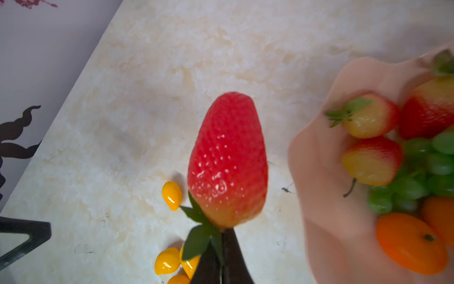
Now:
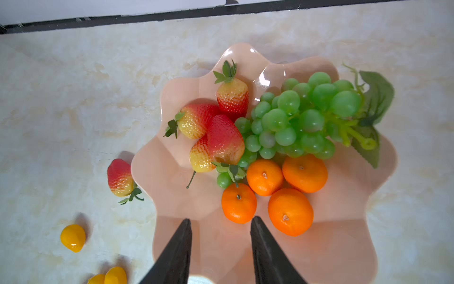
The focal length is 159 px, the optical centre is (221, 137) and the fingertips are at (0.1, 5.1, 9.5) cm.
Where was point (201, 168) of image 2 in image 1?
[369, 179]
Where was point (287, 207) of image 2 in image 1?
out of view
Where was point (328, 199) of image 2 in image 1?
out of view
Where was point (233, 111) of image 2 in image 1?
[438, 121]
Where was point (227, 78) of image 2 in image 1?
[441, 74]
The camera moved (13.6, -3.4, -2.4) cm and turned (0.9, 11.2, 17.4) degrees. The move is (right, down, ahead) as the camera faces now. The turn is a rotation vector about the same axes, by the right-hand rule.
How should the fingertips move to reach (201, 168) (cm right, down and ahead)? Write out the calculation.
Match in image 1: (369, 179)
Lens distortion: small
Without the rotation = (369, 179) rotated by (-0.9, -11.2, -17.4) degrees = (325, 140)
Shift in x = 325 - 201 = 124 px
Pixels from centre = 325 - 221 = 104 px
Depth = (focal length * move right - pixels from centre * move ahead) / shift = (159 * 13.6 - 104 * (-2.4)) / 124 = (2162.4 - (-249.6)) / 124 = 2412 / 124 = 19.5 cm
Right of the camera ≈ -2.5 cm
Down from the camera ≈ 3.5 cm
Offset = (right, down, depth) - fingertips = (-2.5, 3.5, 19.5) - (0.1, 5.1, 9.5) = (-2.6, -1.6, 10.0) cm
Between the fingers? no
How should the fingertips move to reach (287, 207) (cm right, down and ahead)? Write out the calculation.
Match in image 1: out of view, so can't triangulate
Estimated depth ≈ 16.2 cm
Right of the camera ≈ 6.8 cm
Down from the camera ≈ 6.7 cm
Offset = (right, down, depth) - fingertips = (6.8, 6.7, 16.2) - (0.1, 5.1, 9.5) = (6.7, 1.6, 6.7) cm
Between the fingers? no
